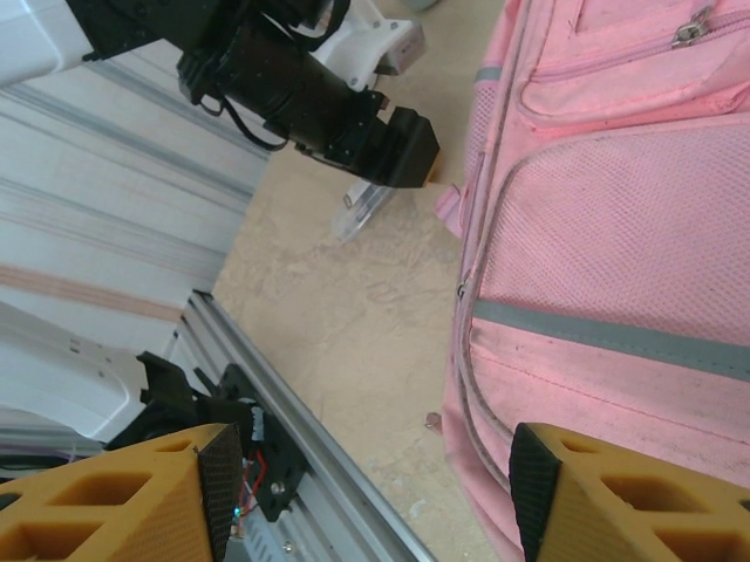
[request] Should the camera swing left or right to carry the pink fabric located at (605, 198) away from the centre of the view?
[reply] Left.
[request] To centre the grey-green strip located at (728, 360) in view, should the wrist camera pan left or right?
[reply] Right.
